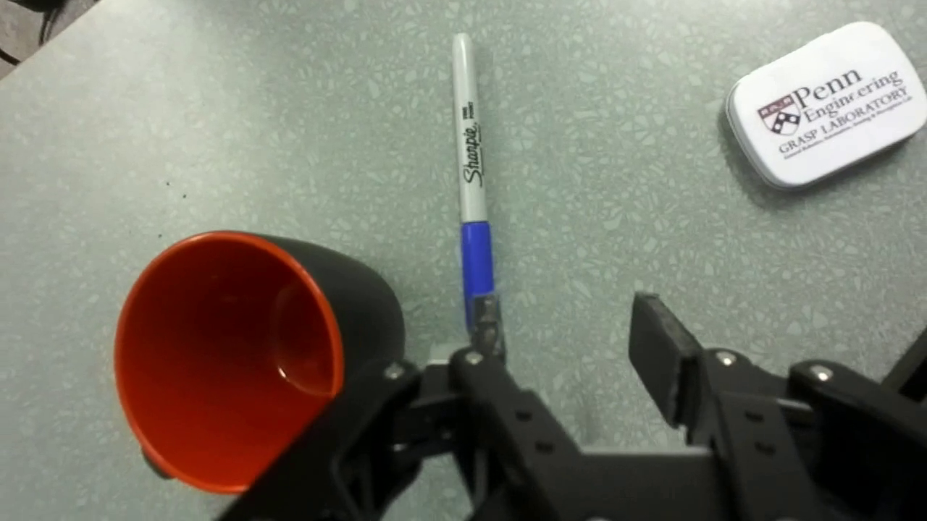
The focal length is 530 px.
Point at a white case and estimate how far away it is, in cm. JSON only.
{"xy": [828, 103], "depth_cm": 19.7}
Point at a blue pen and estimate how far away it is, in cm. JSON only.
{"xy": [474, 223], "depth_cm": 23.3}
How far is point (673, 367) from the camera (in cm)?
13.7
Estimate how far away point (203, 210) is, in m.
0.279
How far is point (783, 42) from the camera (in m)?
0.214
